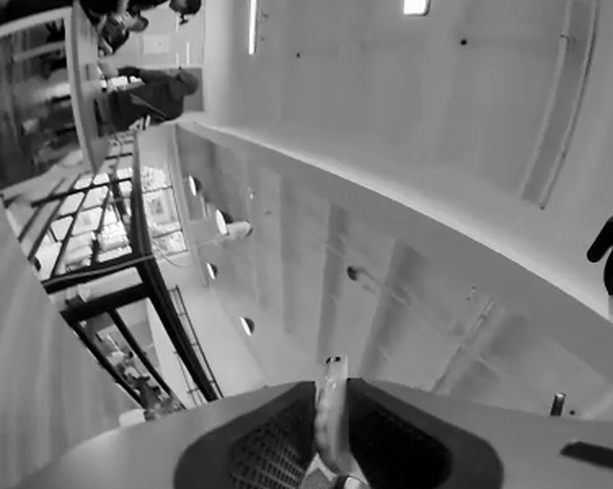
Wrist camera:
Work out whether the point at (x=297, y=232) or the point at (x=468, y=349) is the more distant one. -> the point at (x=297, y=232)
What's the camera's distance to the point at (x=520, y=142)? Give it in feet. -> 5.4ft
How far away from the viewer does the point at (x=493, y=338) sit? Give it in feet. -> 6.9ft
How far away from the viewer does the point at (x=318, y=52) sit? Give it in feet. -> 11.2ft
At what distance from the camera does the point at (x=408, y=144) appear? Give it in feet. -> 8.8ft
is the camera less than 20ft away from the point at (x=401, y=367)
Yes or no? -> yes
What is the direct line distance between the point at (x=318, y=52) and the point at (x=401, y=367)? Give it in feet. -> 17.2ft
